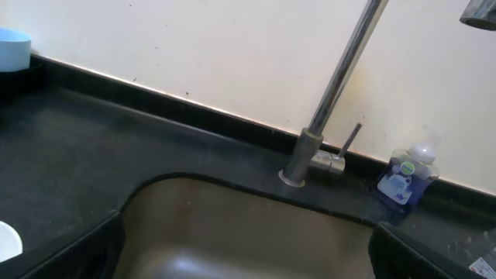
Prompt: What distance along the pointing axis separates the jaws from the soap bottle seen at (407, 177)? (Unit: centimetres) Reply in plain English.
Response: Estimated 28 centimetres.

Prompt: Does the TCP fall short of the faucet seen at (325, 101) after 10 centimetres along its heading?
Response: yes

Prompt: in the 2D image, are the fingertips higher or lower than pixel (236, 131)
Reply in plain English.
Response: In the 2D image, the fingertips appear lower than pixel (236, 131).

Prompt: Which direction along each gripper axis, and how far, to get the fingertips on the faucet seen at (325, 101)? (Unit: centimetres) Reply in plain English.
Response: Go 11 centimetres right, 4 centimetres down and 28 centimetres forward.

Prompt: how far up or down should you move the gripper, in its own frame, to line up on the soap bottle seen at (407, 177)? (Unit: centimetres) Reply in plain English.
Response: Move the gripper 18 centimetres down.

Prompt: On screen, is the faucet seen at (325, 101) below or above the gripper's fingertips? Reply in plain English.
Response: The faucet seen at (325, 101) appears above the gripper's fingertips in the picture.

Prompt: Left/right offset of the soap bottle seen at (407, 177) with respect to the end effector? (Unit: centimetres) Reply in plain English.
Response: It comes to 26 centimetres right.

